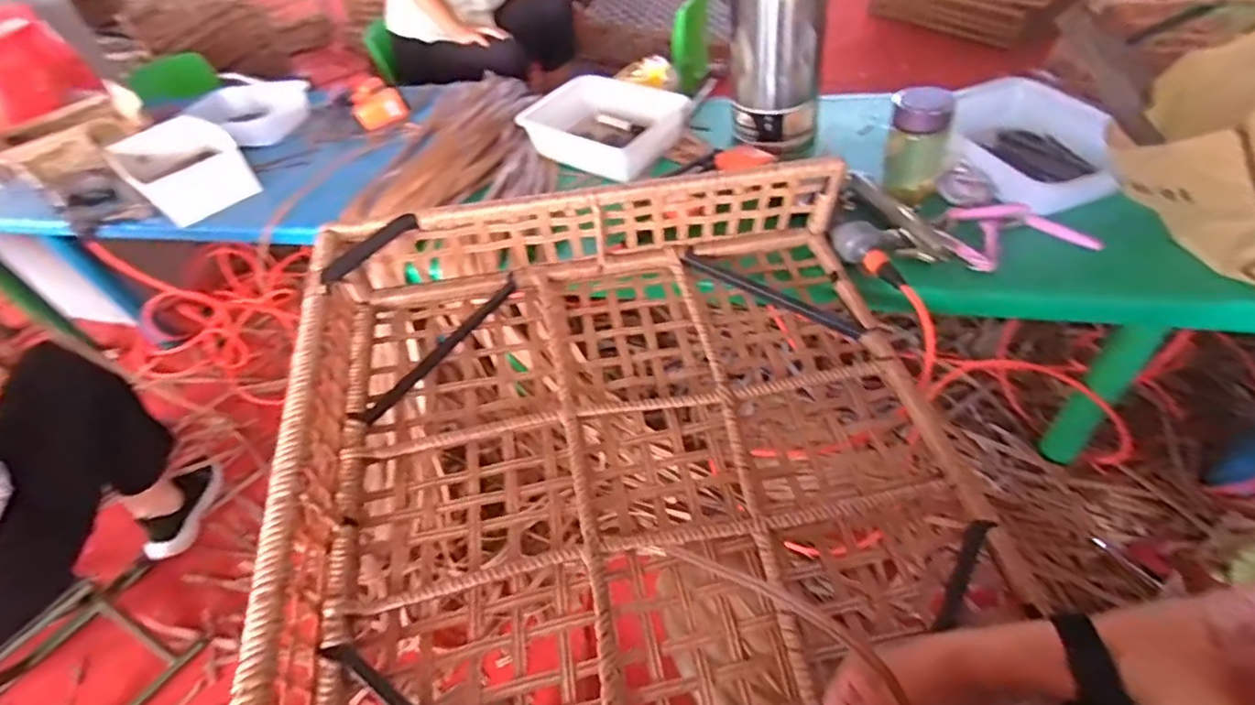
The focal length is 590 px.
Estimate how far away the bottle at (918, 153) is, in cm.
86.6
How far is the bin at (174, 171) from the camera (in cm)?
121.9
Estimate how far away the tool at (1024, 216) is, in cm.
82.9
